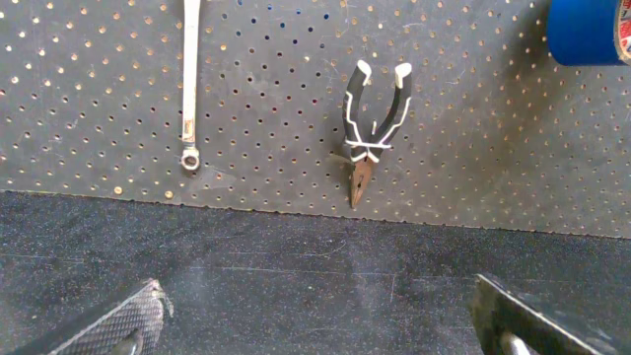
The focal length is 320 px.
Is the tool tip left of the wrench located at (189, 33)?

no

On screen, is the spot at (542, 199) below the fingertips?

no

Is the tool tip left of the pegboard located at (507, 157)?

yes

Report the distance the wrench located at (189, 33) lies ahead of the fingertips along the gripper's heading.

about 9.5 in

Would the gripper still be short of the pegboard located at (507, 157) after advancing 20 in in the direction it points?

no

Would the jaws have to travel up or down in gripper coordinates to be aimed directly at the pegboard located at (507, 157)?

down

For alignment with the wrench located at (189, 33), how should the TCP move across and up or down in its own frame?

4.6 in to the left, 2.6 in up

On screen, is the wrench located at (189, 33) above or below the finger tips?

above

